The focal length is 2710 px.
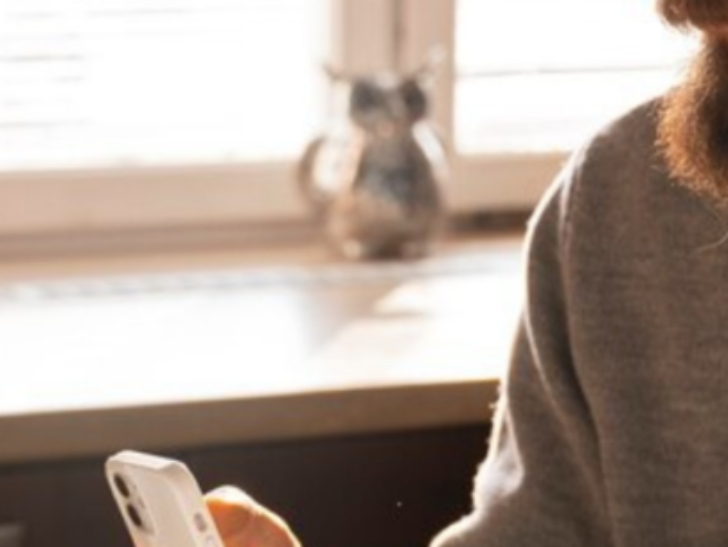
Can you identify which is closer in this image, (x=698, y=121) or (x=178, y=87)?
(x=698, y=121)

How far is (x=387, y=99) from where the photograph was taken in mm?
2754

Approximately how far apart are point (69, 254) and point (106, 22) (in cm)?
25

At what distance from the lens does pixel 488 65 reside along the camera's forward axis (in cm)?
306

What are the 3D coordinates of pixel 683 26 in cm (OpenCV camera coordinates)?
(19, -14, 156)

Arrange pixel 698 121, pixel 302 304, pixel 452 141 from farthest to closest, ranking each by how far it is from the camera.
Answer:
pixel 452 141 → pixel 302 304 → pixel 698 121

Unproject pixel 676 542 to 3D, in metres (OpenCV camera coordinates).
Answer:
(0.19, 0.16, 1.65)

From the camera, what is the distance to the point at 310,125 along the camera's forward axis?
2980mm

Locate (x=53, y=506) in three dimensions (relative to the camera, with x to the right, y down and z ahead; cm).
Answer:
(-24, 18, 211)

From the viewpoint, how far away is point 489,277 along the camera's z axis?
277 centimetres

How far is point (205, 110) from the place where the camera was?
2.93 meters

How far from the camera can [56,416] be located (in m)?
2.08

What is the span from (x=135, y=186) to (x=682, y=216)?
1287 millimetres

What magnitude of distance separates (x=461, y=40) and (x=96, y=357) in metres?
0.88

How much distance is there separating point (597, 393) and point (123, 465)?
0.43 metres

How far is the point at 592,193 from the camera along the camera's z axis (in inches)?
67.9

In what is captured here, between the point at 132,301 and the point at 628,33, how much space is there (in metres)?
0.80

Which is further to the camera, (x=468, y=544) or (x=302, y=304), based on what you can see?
(x=302, y=304)

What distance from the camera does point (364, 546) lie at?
2.23 m

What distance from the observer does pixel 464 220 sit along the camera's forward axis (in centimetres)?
307

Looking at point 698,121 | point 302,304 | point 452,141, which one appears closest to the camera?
point 698,121

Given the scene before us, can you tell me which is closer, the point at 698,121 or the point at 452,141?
the point at 698,121

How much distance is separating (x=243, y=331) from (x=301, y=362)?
15 cm
